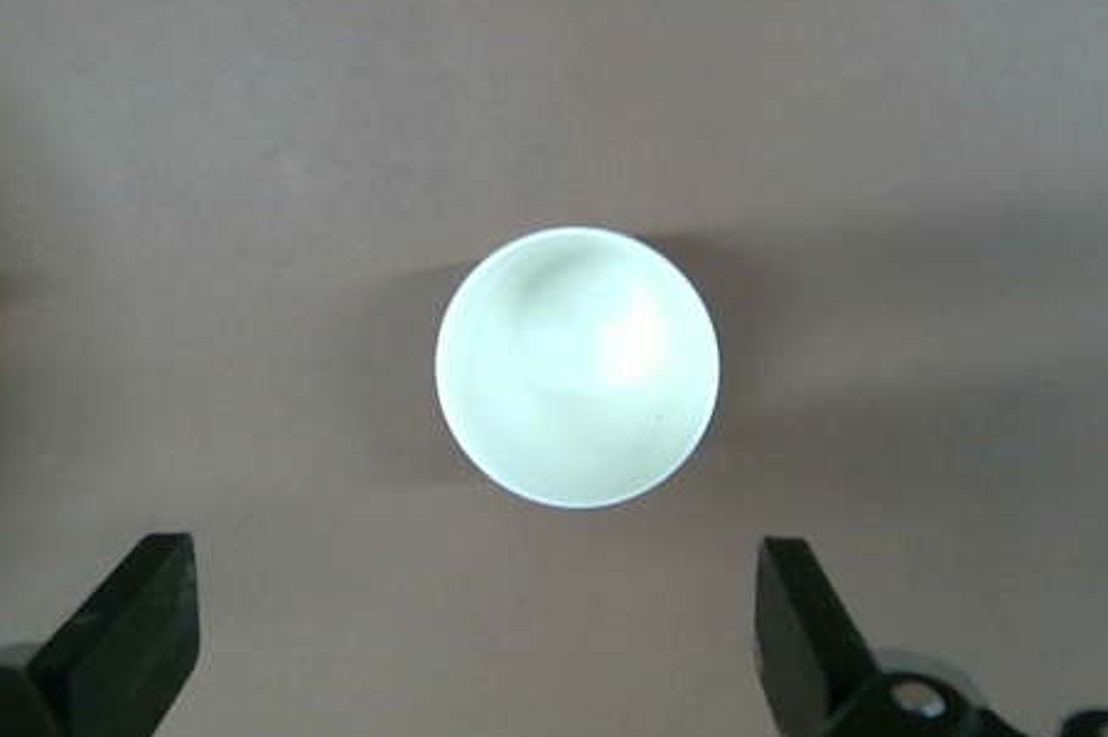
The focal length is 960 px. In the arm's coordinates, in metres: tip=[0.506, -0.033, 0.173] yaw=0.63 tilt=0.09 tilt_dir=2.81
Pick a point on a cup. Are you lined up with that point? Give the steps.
Cup: at (578, 367)
Where the gripper would land: (533, 400)
Gap right in the image ≈ 0.016 m
Gap up in the image ≈ 0.010 m
Image right, in the arm's axes = (cos(yaw), sin(yaw)) = (cos(0.63), sin(0.63)) = (0.808, 0.589)
Image up, in the arm's axes = (-sin(yaw), cos(yaw)) = (-0.589, 0.808)
Move = gap right × image right + gap up × image up = 0.016 × (0.808, 0.589) + 0.010 × (-0.589, 0.808) = (0.007, 0.018) m
New position = tip + move = (0.506, -0.033) + (0.007, 0.018) = (0.513, -0.015) m
Length of the move = √(0.007² + 0.018²) = 0.019 m
Lined up (within 0.02 m)? 0.019 < 0.02, so yes
